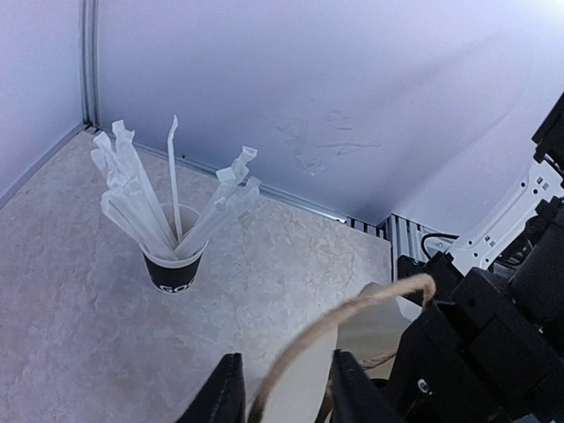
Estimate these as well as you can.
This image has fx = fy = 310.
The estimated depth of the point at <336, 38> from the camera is 44.2 centimetres.
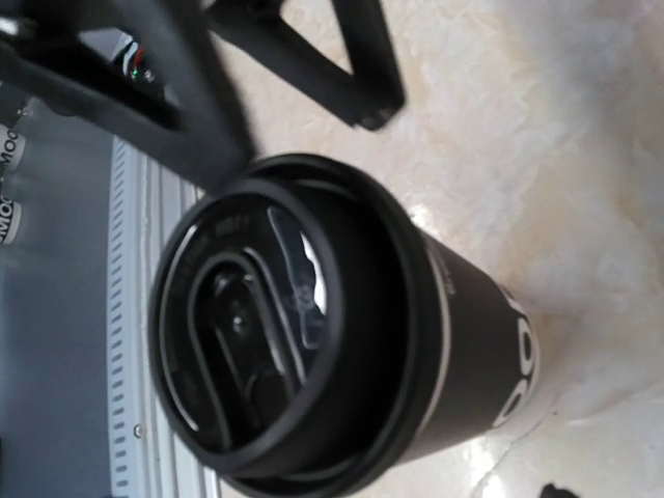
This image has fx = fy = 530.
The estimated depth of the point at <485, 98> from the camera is 23.5 centimetres.
